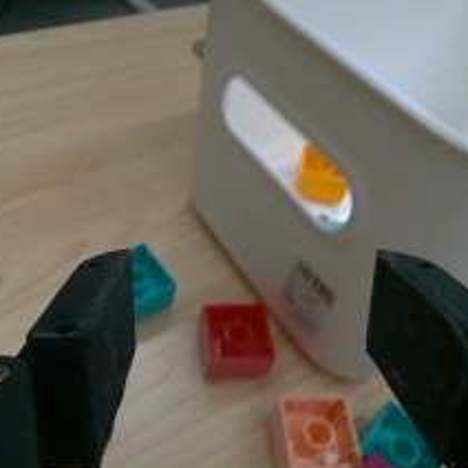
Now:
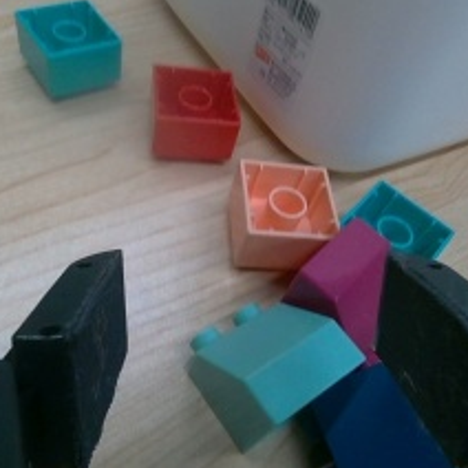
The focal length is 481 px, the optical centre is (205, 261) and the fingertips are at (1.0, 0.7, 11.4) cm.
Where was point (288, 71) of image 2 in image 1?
[312, 319]
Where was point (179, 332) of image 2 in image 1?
out of view
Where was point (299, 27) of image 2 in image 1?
[319, 297]
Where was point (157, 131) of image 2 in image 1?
[209, 363]
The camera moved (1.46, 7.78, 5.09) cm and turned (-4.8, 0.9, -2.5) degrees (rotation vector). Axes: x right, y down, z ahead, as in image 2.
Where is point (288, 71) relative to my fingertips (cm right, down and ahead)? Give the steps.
Same point in image 1: (312, 319)
Lens distortion: small
With the camera's turn undone = (312, 319) rotated by (4.8, -0.9, 2.5) degrees = (302, 283)
Disparity in y = 283 - 71 = 212 px
Pixels from centre = 283 - 261 = 22 px
Depth = (focal length * move down - pixels from centre * move ahead) / disparity = (481 * 7.78 - 22 * 5.09) / 212 = (3742.18 - 111.98) / 212 = 3630.2 / 212 = 17.1 cm
Right of the camera = (x - centre x) * depth / focal length = (288 - 205) * 17.1 / 481 = 3.0 cm
Down from the camera = (y - centre y) * depth / focal length = (71 - 261) * 17.1 / 481 = -6.8 cm
From the fingertips = (right, down, depth) - fingertips = (3.0, -6.8, 17.1) - (1.0, 0.7, 11.4) = (2.0, -7.5, 5.7) cm
Would closing now pinch that exact spot? no
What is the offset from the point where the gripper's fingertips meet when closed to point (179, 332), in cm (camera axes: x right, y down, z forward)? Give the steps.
Same point in image 1: out of view, so can't triangulate
Depth by eye ~ 15.2 cm
Right of the camera = (x - centre x) * depth / focal length = (179 - 205) * 15.2 / 481 = -0.8 cm
Down from the camera = (y - centre y) * depth / focal length = (332 - 261) * 15.2 / 481 = 2.2 cm
From the fingertips = (right, down, depth) - fingertips = (-0.8, 2.2, 15.2) - (1.0, 0.7, 11.4) = (-1.8, 1.5, 3.8) cm
Would closing now pinch that exact spot? no
